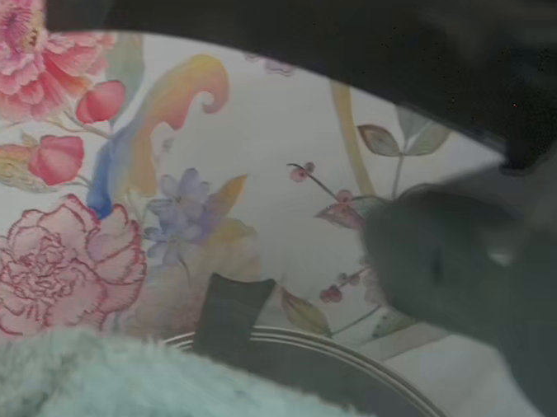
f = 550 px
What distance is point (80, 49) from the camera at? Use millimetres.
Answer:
approx. 355 mm
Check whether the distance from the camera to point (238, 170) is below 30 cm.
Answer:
no
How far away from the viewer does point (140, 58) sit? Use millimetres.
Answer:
approx. 375 mm
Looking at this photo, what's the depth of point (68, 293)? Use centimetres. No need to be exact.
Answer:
approx. 44 cm
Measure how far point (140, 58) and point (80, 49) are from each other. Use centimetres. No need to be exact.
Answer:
approx. 4 cm
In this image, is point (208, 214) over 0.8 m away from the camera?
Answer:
no
